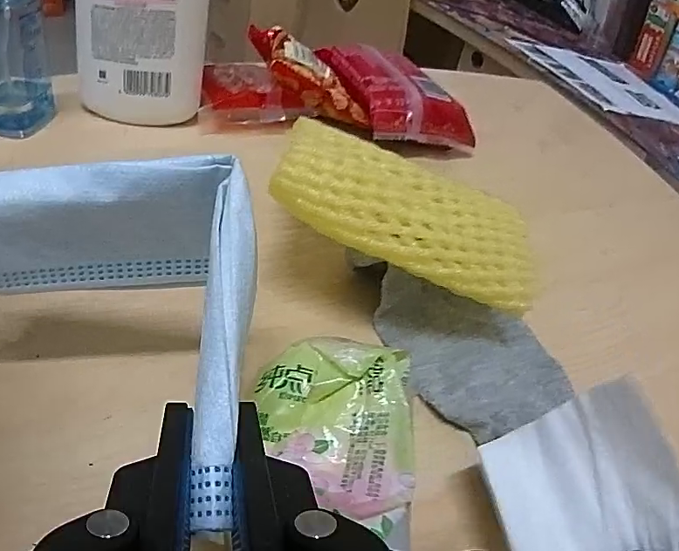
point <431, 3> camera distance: 0.770 meters.
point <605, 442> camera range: 0.150 meters.
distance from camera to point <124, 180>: 0.124 meters.
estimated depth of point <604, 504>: 0.140 meters.
